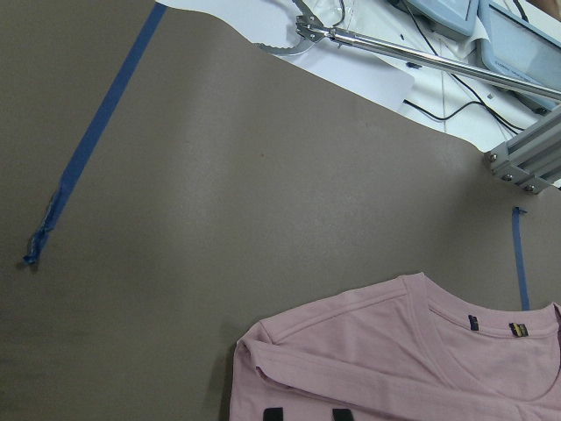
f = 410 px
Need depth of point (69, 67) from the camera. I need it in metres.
Point (69, 67) sits about 0.301 metres away.

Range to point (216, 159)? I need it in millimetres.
The camera is 317 millimetres from point (216, 159).

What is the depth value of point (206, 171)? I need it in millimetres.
Around 309 millimetres.

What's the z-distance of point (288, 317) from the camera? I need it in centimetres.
About 28.5 centimetres.

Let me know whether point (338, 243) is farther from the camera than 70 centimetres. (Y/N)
N

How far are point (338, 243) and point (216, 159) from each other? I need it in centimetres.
Roughly 11.8 centimetres.

